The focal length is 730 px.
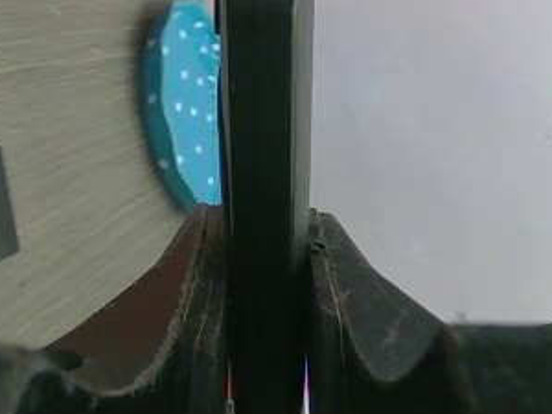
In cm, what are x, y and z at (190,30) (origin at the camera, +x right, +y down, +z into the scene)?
(-7.5, -15.6, 62.6)

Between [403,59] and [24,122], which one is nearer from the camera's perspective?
[24,122]

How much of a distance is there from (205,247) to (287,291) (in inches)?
0.67

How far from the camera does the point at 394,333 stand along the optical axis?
8.3 cm

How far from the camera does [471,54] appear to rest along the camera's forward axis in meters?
0.699

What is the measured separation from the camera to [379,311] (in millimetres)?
90

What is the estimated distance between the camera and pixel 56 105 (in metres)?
0.431

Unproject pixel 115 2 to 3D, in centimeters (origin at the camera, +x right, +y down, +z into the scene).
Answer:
(-11.9, -15.1, 52.2)

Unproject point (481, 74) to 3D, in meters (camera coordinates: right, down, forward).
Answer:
(0.203, -0.131, 0.702)

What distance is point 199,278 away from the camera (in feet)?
0.338

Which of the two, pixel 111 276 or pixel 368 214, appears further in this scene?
pixel 368 214

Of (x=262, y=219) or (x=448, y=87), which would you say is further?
(x=448, y=87)

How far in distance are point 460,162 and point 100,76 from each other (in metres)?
0.392

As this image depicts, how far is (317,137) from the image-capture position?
749 mm

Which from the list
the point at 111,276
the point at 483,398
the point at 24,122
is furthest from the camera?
the point at 111,276

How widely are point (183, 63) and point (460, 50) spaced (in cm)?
27.8

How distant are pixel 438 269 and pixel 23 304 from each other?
0.489 metres

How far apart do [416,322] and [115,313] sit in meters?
0.037

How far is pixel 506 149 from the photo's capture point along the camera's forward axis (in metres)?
0.717

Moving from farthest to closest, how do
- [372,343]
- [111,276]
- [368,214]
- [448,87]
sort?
[368,214], [448,87], [111,276], [372,343]

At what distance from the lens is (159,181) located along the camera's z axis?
55.7cm

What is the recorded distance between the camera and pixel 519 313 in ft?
2.472
